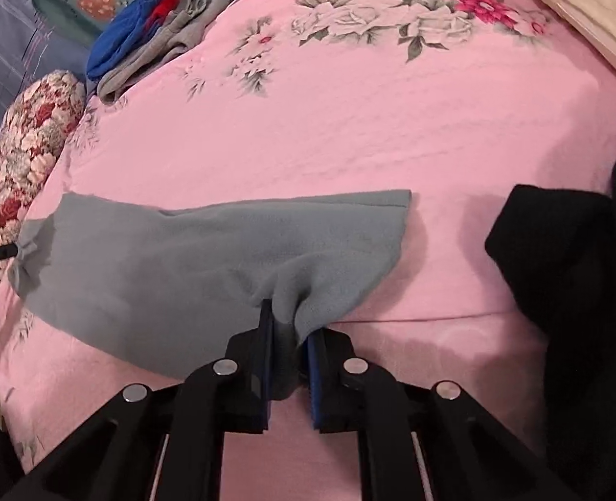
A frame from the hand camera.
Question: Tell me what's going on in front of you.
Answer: My gripper is pinching a grey piece of fabric that lies on a pink floral sheet. More fabric in blue, grey and red is heaped at the upper left, near something with a dense flower print. A black object stands at the right edge.

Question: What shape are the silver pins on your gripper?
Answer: Round, like small discs

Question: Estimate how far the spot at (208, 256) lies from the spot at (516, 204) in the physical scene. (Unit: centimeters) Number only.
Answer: 15.9

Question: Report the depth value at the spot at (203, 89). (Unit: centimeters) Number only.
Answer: 30.2

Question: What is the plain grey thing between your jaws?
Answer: It is a piece of fabric, possibly a garment.

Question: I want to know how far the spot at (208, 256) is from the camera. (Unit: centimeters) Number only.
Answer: 16.8

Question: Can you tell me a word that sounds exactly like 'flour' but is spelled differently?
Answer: The word 'flower' sounds the same as 'flour'.

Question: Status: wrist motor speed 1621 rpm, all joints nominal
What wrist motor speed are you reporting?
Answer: The wrist motor speed is 1621 rpm.

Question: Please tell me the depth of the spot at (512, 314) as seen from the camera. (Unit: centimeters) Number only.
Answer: 10.0

